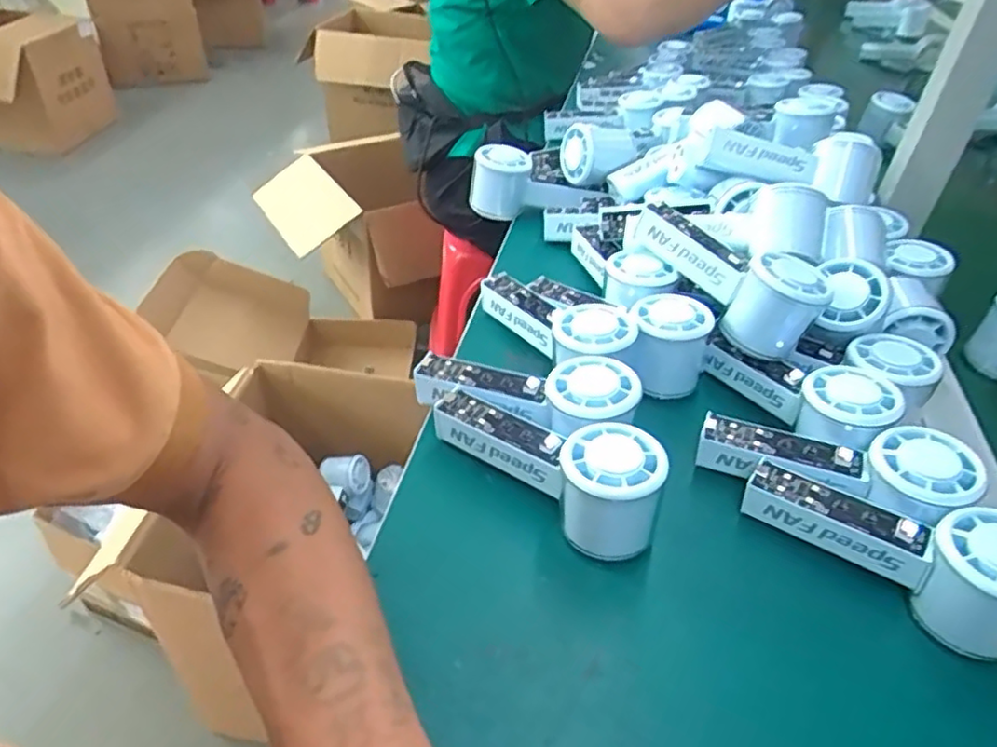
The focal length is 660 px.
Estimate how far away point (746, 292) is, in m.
0.456
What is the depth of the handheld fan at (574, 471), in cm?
39.8
